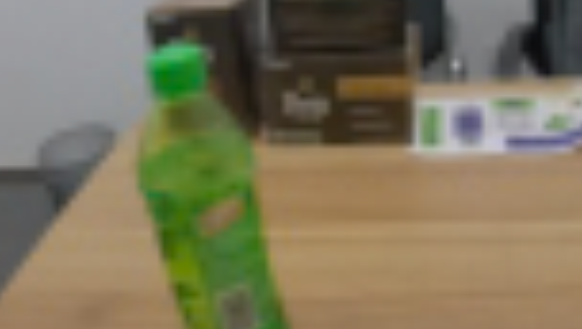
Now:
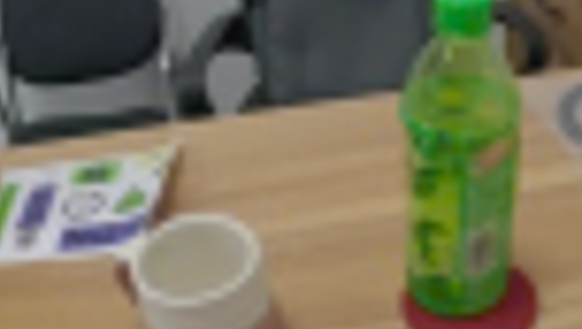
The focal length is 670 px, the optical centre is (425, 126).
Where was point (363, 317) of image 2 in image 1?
out of view
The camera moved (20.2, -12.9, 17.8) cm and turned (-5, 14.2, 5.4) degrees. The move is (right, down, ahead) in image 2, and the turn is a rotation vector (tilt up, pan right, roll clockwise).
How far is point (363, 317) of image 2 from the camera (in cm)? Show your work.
Match in image 1: out of view, so can't triangulate
Depth by eye ≈ 41.2 cm
